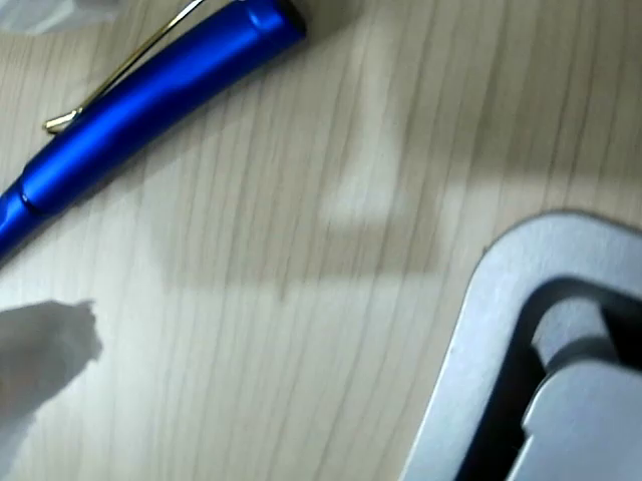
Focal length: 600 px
**Distance of the pale wood-grain table located at (331, 331) from the lens?**
0.103 metres

**What's the camera's distance to the slim glossy royal-blue pen located at (151, 90)?**
0.093 metres

**Guess how far the spot at pixel (313, 366) is from the lens.**
0.105 metres

